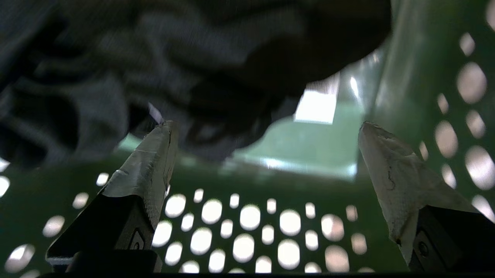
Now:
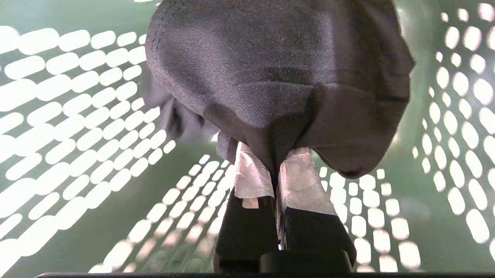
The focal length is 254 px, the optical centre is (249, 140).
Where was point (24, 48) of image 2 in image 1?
out of view
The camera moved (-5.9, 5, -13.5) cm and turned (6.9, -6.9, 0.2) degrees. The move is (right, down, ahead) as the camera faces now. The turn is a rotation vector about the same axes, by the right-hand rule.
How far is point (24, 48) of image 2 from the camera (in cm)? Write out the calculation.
Same point in image 1: out of view, so can't triangulate
Estimated depth ≈ 20.5 cm
